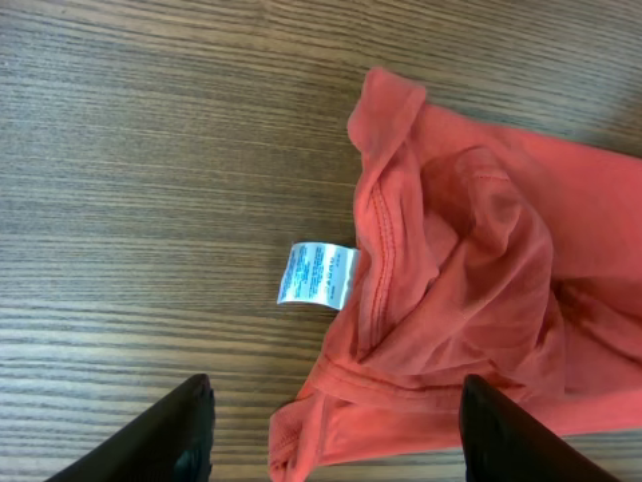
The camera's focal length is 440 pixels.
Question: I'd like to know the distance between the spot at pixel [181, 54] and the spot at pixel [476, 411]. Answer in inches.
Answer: 7.1

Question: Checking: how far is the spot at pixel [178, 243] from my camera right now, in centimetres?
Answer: 21.0

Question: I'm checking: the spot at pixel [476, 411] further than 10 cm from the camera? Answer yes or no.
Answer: No

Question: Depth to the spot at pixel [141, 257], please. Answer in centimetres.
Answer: 20.9

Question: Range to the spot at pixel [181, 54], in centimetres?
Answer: 18.9

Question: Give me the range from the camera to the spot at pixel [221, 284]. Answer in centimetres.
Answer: 21.9

